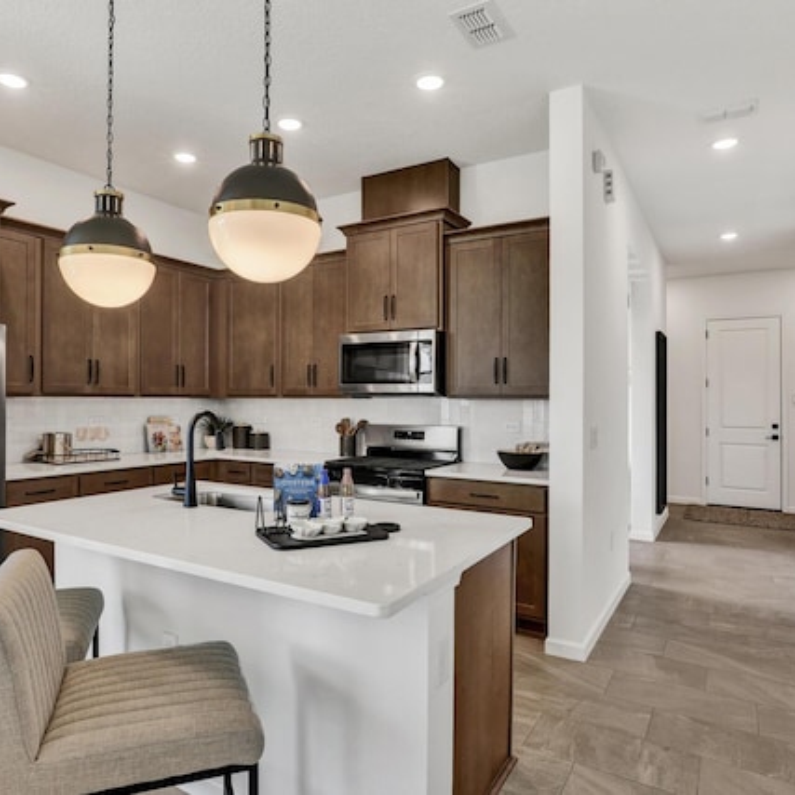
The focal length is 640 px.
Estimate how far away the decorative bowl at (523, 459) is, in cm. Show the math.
Edges: (497, 455), (543, 457)
True span: about 27.2 cm
Apparent span = sqrt((543 - 497)^2 + (457 - 455)^2) = 46 px
Depth = focal length * true span / apparent span = 640 * 27.2 / 46 = 378.4 cm
